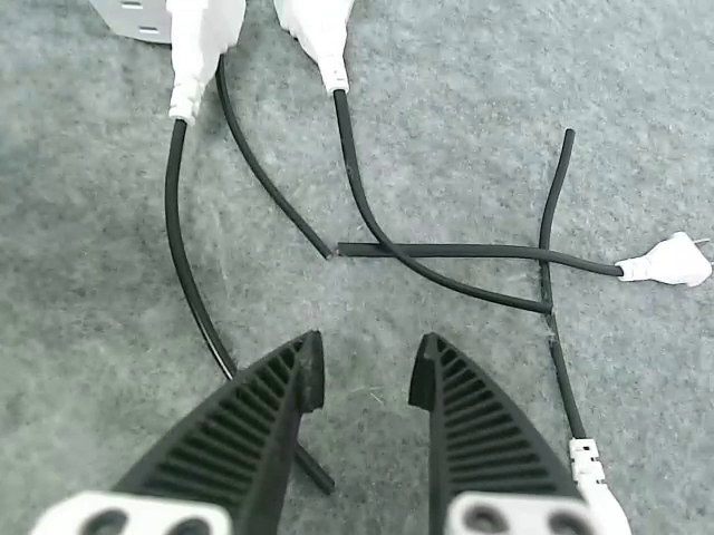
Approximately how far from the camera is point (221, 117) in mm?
189

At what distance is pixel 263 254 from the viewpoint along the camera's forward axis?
17.4 centimetres

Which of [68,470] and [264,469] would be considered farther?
[68,470]

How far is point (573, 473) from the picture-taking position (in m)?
0.176

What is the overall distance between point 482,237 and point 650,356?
0.276 feet

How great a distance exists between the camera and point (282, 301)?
0.555ft

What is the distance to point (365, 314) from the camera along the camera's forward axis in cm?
17.6

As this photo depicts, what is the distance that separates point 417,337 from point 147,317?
3.51 inches

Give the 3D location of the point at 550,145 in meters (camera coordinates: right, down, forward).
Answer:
(0.086, -0.057, 0.236)

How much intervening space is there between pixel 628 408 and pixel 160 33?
22.6 cm

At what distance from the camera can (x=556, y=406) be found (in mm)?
184

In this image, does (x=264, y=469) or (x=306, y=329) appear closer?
(x=264, y=469)

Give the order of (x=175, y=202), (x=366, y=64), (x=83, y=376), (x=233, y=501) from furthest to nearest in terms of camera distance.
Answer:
(x=366, y=64) → (x=175, y=202) → (x=83, y=376) → (x=233, y=501)

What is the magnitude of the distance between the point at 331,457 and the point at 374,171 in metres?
0.108

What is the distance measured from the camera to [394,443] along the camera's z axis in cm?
16.2

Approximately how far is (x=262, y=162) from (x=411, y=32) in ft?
0.345

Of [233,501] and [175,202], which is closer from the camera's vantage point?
[233,501]

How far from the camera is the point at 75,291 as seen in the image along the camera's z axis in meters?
0.152

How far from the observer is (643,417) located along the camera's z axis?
193 millimetres

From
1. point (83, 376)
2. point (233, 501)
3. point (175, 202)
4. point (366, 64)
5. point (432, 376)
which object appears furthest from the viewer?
point (366, 64)

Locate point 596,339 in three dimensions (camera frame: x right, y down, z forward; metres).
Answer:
(0.091, 0.028, 0.201)

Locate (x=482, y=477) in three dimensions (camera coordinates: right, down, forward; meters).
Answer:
(0.020, 0.035, 0.085)

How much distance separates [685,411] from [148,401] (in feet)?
0.649
